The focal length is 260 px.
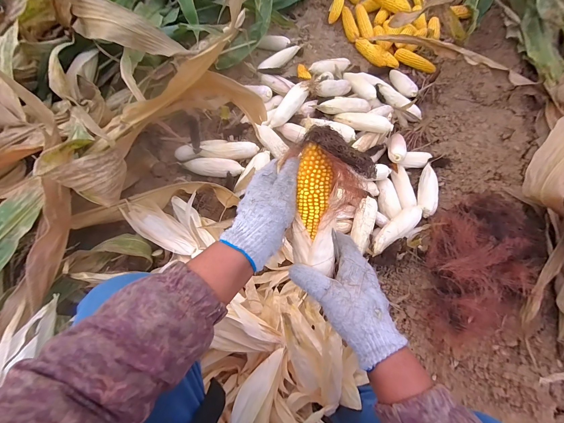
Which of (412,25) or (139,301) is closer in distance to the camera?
(139,301)

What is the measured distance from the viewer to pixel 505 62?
3.423 ft

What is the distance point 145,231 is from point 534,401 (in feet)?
3.234

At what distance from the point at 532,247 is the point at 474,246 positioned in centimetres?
11.4

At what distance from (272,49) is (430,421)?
1.300 m

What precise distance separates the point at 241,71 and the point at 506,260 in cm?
112.4

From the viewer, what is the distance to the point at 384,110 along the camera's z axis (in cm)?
98.9

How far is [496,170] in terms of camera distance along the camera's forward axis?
859 millimetres

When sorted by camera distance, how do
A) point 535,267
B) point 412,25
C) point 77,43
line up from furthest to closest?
point 412,25 > point 77,43 > point 535,267

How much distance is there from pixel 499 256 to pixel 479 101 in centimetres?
67.9

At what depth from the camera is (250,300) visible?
28.14 inches

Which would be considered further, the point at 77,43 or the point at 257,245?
the point at 77,43

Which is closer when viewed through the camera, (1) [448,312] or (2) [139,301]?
(2) [139,301]

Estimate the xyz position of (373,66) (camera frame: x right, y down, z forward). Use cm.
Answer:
(41.0, -65.3, 119.1)

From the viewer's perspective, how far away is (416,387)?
26.8 centimetres

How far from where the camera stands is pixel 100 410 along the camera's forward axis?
8.73 inches

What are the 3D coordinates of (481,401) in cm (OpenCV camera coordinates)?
(46.1, 44.0, 61.3)

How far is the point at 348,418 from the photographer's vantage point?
513 mm

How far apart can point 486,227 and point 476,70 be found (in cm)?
77.8

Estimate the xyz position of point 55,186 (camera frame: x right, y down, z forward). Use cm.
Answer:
(-43.3, -4.8, 50.7)

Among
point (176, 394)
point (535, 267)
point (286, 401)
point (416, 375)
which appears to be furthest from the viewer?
point (535, 267)

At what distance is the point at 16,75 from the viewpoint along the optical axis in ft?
2.278

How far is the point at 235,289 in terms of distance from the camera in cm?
30.3
